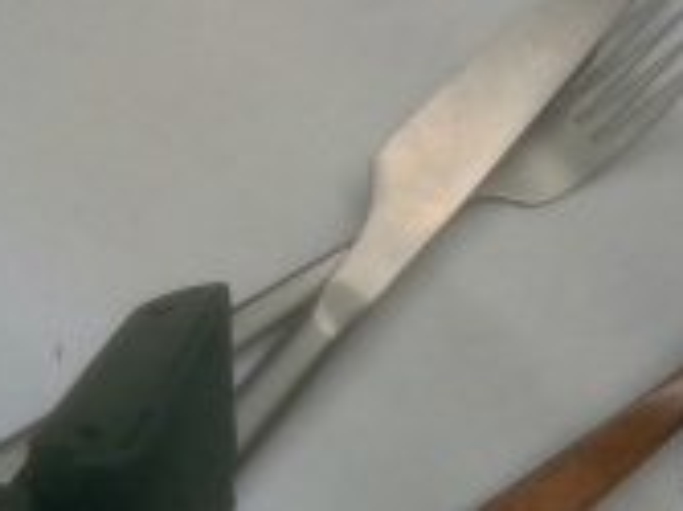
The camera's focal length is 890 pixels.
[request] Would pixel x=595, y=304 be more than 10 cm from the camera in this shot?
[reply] yep
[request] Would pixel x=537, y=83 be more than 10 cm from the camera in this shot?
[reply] yep
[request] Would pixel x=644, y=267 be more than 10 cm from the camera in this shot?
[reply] yep
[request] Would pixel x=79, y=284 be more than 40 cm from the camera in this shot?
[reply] nope
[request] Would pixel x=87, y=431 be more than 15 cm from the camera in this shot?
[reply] nope
